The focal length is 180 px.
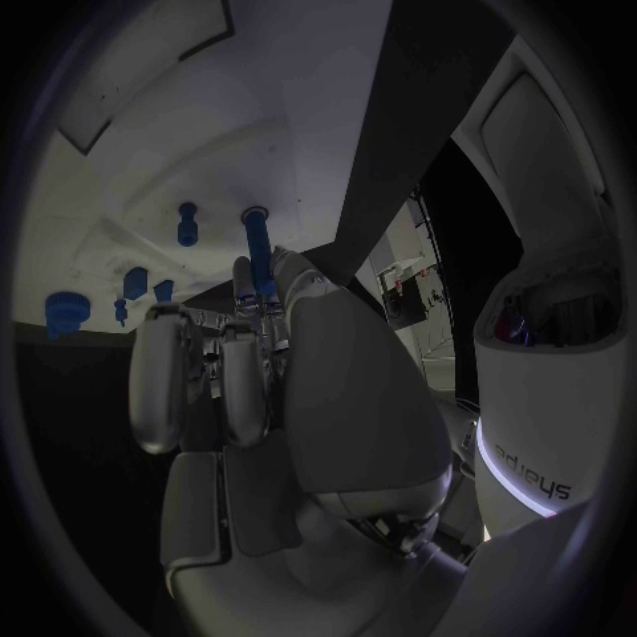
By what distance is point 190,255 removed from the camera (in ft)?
0.454

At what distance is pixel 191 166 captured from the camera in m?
0.069

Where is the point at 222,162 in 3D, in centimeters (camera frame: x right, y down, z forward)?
(-5.0, -6.8, 7.6)

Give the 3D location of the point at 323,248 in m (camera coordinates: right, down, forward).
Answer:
(0.013, -0.080, 0.252)

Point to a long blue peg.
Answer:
(260, 251)

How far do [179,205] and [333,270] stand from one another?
305 millimetres

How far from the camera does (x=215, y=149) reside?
0.067 metres

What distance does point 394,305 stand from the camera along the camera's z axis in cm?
170.5

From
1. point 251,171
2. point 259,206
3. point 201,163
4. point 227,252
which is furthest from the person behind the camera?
point 227,252

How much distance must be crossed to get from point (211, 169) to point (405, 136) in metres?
0.135

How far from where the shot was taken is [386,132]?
3.66 inches

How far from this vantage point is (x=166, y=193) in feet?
0.241

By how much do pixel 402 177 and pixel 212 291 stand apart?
274mm

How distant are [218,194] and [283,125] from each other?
5.4 centimetres

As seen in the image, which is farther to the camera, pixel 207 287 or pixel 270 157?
pixel 207 287

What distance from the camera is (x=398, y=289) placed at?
160.0 cm

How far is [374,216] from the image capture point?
20.8cm

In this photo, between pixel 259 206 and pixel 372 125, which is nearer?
pixel 372 125
